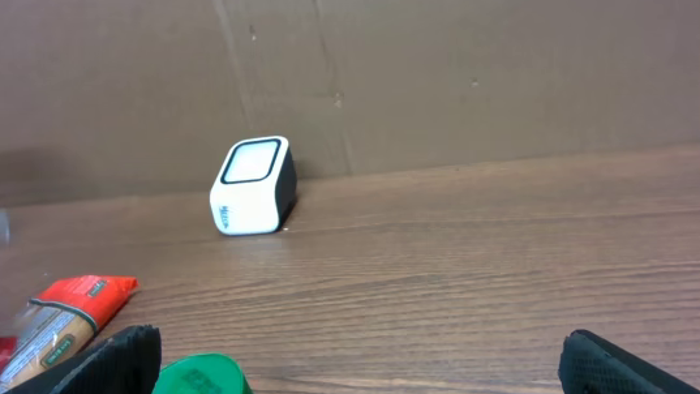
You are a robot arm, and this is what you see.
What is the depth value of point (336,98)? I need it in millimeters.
609
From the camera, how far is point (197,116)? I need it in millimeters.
675
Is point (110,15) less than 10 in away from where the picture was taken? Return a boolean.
False
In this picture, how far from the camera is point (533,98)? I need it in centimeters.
54.8
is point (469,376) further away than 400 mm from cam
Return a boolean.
False
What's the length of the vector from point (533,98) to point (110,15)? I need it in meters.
0.617
